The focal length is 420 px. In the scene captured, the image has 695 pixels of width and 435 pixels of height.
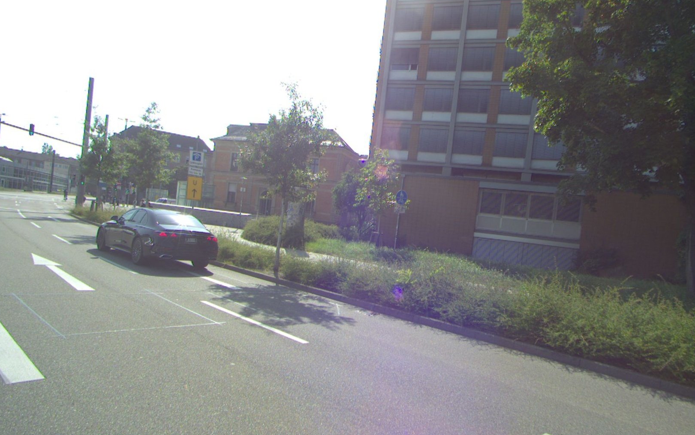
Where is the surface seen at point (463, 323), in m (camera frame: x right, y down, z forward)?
(2.12, 1.85, 7.53)

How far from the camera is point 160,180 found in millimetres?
21273

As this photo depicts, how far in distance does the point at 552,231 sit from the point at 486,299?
18.3m

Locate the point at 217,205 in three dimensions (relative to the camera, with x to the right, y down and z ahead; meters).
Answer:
(-18.38, -1.59, 61.56)

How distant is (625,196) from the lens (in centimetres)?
2193

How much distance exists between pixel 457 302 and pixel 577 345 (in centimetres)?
205

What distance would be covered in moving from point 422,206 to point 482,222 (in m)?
3.81

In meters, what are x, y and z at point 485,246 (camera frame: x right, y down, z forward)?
(8.34, 1.68, 24.94)

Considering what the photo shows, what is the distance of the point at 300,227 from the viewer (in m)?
22.0

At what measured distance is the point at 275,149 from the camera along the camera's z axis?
1197 centimetres

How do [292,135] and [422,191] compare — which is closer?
[292,135]

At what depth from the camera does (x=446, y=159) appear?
38.2 meters

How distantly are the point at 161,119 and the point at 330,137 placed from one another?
1329 centimetres

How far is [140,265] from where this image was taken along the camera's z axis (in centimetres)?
1095

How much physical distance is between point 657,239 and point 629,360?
19.4m

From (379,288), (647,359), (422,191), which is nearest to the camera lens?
(647,359)

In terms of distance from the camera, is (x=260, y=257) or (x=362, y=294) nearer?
(x=362, y=294)

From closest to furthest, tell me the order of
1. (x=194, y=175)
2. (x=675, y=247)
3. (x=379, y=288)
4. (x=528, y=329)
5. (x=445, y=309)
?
(x=528, y=329) → (x=445, y=309) → (x=379, y=288) → (x=194, y=175) → (x=675, y=247)

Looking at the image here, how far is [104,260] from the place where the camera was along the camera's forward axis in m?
11.4

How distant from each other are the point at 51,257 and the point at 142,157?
11.3 metres

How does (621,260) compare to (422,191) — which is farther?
(422,191)

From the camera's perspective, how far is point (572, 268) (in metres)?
21.5

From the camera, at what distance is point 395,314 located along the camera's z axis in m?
8.37
